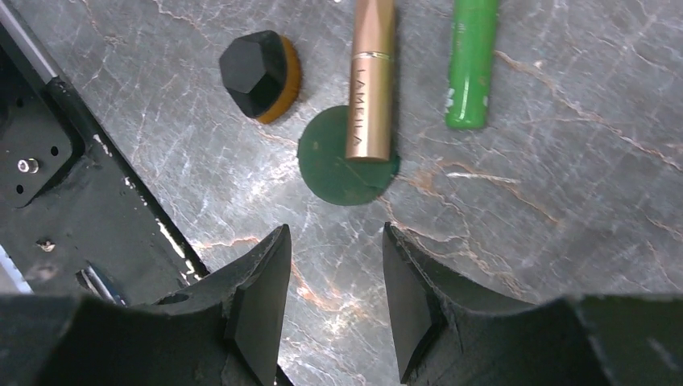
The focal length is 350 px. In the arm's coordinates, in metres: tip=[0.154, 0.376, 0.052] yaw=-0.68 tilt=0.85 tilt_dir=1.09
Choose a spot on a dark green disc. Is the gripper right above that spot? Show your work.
Dark green disc: at (331, 173)
Going straight down, the gripper lands at: (353, 220)
Offset right in the picture: about -0.011 m
Offset up in the picture: about 0.026 m
Picture right, in the arm's axes = (cos(yaw), sin(yaw)) = (cos(-0.68), sin(-0.68)) = (0.778, -0.629)
Picture up, in the arm's axes = (-sin(yaw), cos(yaw)) = (0.629, 0.778)
Move = offset right * picture right + offset up * picture up = -0.011 * (0.778, -0.629) + 0.026 * (0.629, 0.778) = (0.008, 0.027) m
New position = tip + move = (0.154, 0.376) + (0.008, 0.027) = (0.162, 0.403) m
Length of the move = sqrt(0.008^2 + 0.027^2) = 0.028 m
Lined up (within 0.02 m)? 0.028 >= 0.02, so no
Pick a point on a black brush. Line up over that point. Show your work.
Black brush: at (258, 74)
Going straight down, the gripper lands at: (353, 220)
Offset right in the picture: about -0.036 m
Offset up in the picture: about 0.070 m
Picture right, in the arm's axes = (cos(yaw), sin(yaw)) = (cos(-0.68), sin(-0.68)) = (0.778, -0.629)
Picture up, in the arm's axes = (-sin(yaw), cos(yaw)) = (0.629, 0.778)
Move = offset right * picture right + offset up * picture up = -0.036 * (0.778, -0.629) + 0.070 * (0.629, 0.778) = (0.016, 0.077) m
New position = tip + move = (0.154, 0.376) + (0.016, 0.077) = (0.170, 0.453) m
Length of the move = sqrt(0.016^2 + 0.077^2) = 0.079 m
Lined up to begin with (within 0.02 m)? 0.079 >= 0.02, so no
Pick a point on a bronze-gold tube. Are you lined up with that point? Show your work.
Bronze-gold tube: at (370, 88)
Going straight down, the gripper lands at: (353, 220)
Offset right in the picture: about 0.012 m
Offset up in the picture: about 0.065 m
Picture right, in the arm's axes = (cos(yaw), sin(yaw)) = (cos(-0.68), sin(-0.68)) = (0.778, -0.629)
Picture up, in the arm's axes = (-sin(yaw), cos(yaw)) = (0.629, 0.778)
Move = offset right * picture right + offset up * picture up = 0.012 * (0.778, -0.629) + 0.065 * (0.629, 0.778) = (0.050, 0.043) m
New position = tip + move = (0.154, 0.376) + (0.050, 0.043) = (0.204, 0.419) m
Length of the move = sqrt(0.050^2 + 0.043^2) = 0.066 m
Lined up (within 0.02 m)? 0.066 >= 0.02, so no
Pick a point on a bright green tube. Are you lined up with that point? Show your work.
Bright green tube: at (471, 64)
Going straight down, the gripper lands at: (353, 220)
Offset right in the picture: about 0.056 m
Offset up in the picture: about 0.074 m
Picture right, in the arm's axes = (cos(yaw), sin(yaw)) = (cos(-0.68), sin(-0.68)) = (0.778, -0.629)
Picture up, in the arm's axes = (-sin(yaw), cos(yaw)) = (0.629, 0.778)
Move = offset right * picture right + offset up * picture up = 0.056 * (0.778, -0.629) + 0.074 * (0.629, 0.778) = (0.090, 0.022) m
New position = tip + move = (0.154, 0.376) + (0.090, 0.022) = (0.244, 0.398) m
Length of the move = sqrt(0.090^2 + 0.022^2) = 0.093 m
Lined up (within 0.02 m)? 0.093 >= 0.02, so no
